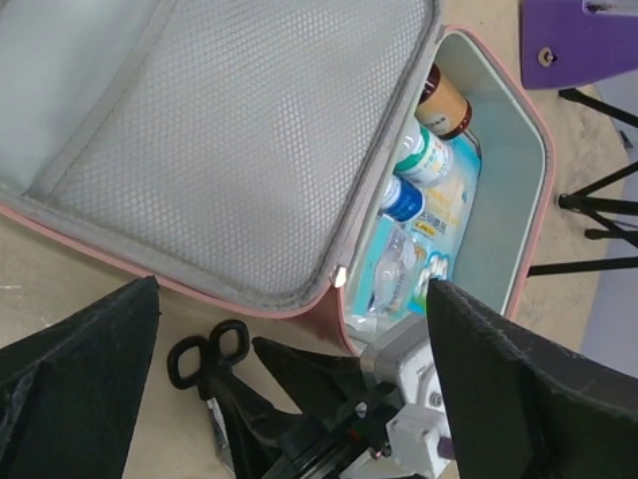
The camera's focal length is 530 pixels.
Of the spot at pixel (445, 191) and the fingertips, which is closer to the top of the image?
The spot at pixel (445, 191) is closer to the top edge than the fingertips.
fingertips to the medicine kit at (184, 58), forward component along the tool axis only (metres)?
Estimated 0.154 m.
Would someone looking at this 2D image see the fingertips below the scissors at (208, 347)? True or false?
False.
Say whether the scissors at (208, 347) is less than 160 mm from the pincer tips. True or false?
False.
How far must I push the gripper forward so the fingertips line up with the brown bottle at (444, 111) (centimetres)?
About 26.3 cm.
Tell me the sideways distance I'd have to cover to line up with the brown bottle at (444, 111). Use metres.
Something like 0.113 m right.
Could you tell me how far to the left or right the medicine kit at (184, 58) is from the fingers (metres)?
Looks like 0.061 m left.
